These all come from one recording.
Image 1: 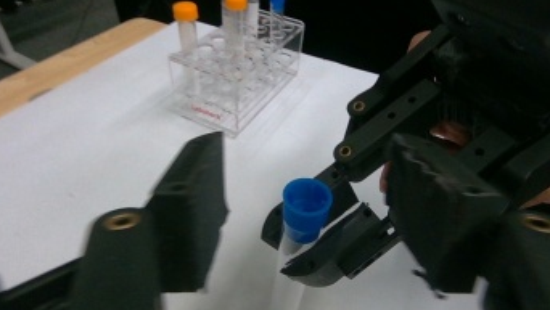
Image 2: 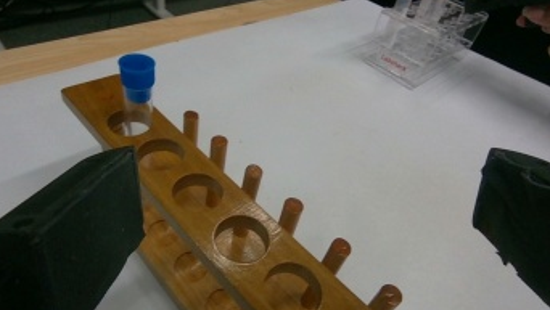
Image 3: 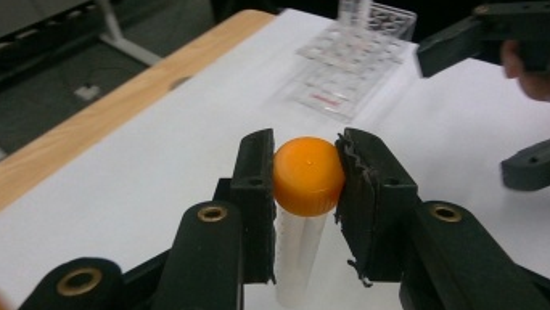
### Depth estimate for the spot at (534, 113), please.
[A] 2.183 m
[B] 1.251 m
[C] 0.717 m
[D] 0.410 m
D

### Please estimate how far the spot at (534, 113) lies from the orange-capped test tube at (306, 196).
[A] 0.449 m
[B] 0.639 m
A

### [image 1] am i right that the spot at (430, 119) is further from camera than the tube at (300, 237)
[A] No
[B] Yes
B

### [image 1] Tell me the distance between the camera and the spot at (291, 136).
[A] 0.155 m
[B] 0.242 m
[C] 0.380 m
C

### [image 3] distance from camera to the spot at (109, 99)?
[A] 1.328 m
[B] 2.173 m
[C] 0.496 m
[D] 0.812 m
C

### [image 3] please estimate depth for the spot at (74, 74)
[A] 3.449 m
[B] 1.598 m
B

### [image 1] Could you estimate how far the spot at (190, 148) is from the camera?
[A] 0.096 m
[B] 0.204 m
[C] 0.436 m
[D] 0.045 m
A

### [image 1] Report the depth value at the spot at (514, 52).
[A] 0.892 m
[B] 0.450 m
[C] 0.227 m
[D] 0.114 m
D

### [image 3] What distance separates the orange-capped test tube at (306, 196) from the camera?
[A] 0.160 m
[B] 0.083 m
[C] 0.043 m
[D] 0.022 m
B

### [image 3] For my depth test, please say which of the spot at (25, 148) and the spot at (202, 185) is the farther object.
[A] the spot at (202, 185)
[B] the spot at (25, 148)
B

